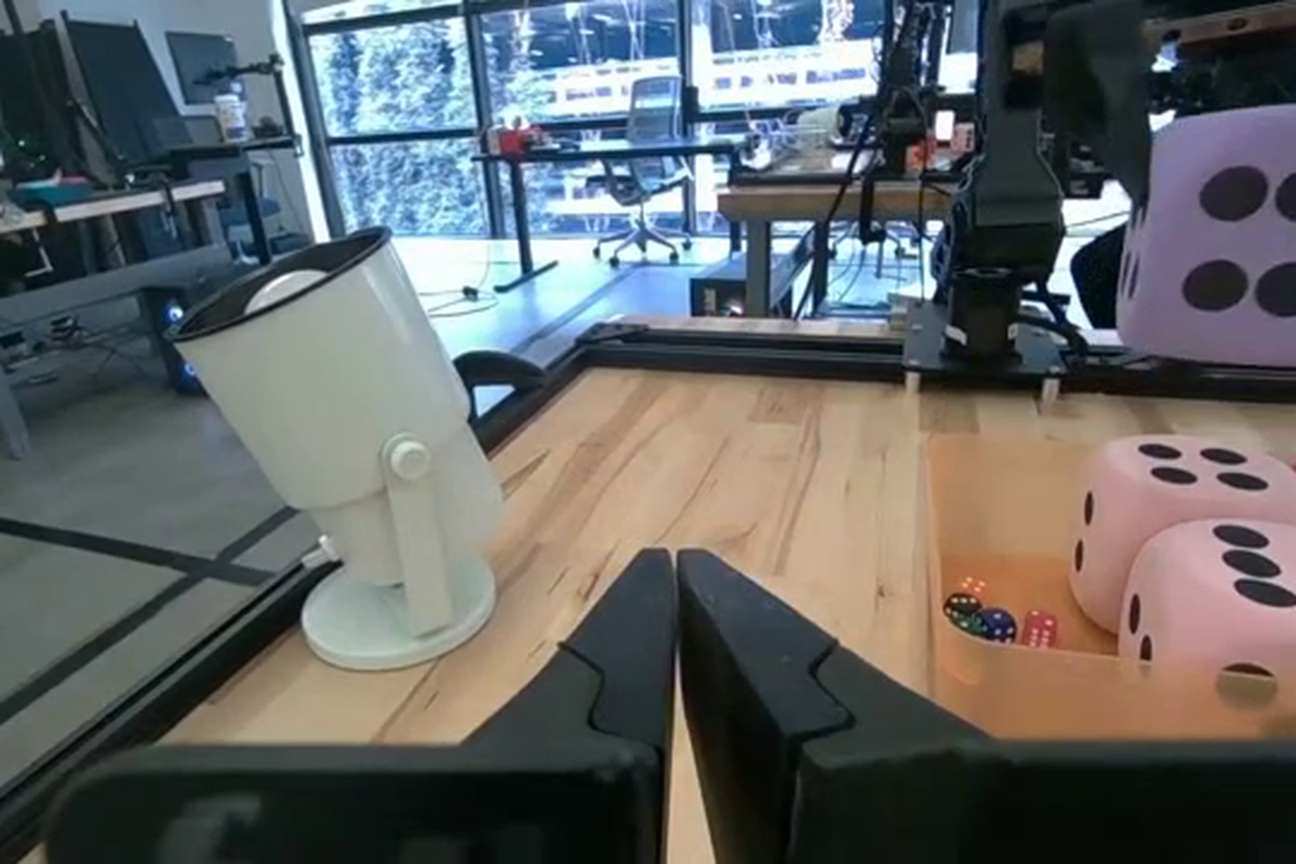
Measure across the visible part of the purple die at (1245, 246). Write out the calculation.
True size ≈ 8.4 cm
Opposite edges: (1245, 109), (1245, 363)
Size in pixels = 363 - 109 = 254 px
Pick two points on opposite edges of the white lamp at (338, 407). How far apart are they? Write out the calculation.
True size ≈ 20.8 cm
Opposite edges: (275, 265), (445, 649)
Size in pixels = √((445 - 275)² + (649 - 265)²) = 420 px
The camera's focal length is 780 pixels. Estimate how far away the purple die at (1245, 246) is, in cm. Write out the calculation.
Depth = focal length × true size / size in pixels = 780 × 8.4 / 254 = 25.8 cm
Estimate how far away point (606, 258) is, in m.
5.068
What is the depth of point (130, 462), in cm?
280.3
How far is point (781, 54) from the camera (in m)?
4.098
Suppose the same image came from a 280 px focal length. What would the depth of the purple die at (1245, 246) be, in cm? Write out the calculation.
Depth = focal length × true size / size in pixels = 280 × 8.4 / 254 = 9.3 cm
